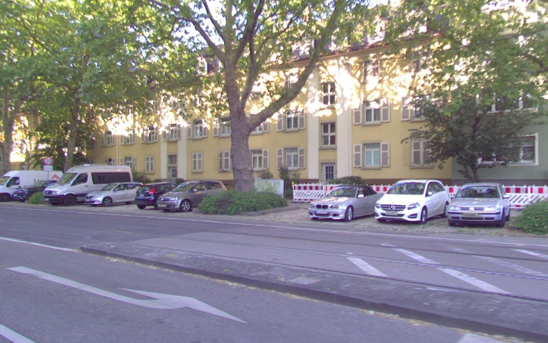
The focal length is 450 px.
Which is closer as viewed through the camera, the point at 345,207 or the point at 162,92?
the point at 345,207

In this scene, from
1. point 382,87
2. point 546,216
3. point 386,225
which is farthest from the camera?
point 382,87

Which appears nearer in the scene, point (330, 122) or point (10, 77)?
point (10, 77)

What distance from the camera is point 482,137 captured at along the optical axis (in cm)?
2182

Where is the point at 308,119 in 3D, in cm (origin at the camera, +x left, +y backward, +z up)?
(-261, -3338, 380)

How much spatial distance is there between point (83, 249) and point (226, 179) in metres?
29.3

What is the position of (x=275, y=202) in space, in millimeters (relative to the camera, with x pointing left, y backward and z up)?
(-68, -21869, -1479)

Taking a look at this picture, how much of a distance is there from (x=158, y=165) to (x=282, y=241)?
35.0 metres

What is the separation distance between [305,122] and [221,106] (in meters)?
6.54

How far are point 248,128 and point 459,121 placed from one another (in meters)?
10.8

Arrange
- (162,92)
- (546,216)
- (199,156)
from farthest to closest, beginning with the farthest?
(199,156)
(162,92)
(546,216)

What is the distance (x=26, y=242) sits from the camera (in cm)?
1066

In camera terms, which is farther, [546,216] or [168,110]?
[168,110]

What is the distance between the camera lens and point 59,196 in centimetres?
2811

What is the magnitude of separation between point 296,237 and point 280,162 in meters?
23.5

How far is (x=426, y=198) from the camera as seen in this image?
1629cm

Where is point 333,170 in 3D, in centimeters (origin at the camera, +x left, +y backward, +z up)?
(-434, -3239, 9)

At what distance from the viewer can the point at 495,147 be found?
70.1 ft

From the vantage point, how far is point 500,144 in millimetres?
22958

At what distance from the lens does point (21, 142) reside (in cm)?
5938

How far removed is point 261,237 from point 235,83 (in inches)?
500

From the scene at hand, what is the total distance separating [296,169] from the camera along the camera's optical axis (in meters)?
34.5

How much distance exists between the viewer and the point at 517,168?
2485cm
